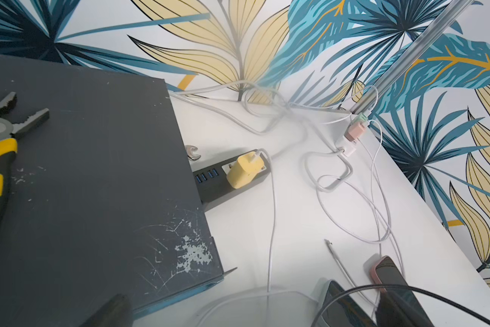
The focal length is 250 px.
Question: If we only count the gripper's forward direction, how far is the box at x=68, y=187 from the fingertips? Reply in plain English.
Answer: Roughly 14.6cm.

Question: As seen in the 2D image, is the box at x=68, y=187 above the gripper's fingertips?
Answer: Yes.

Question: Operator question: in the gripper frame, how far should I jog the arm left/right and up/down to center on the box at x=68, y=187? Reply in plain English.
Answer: The gripper should go 18.0cm left and 4.7cm down.

